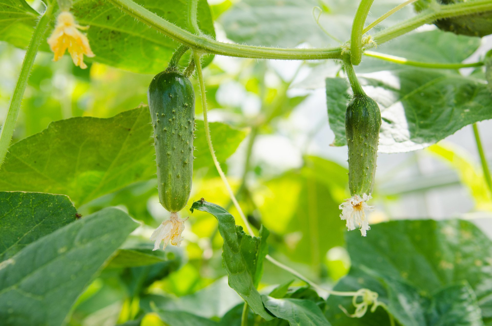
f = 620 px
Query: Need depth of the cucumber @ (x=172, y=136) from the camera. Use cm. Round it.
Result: 33 cm
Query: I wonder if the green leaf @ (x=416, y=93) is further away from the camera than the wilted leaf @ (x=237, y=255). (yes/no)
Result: yes
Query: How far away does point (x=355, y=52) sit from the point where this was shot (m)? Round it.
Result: 0.36 m
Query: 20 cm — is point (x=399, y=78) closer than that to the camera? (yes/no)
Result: no
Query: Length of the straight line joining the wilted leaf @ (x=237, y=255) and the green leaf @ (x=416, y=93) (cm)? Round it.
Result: 19 cm
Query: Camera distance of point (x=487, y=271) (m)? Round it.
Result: 0.51 m
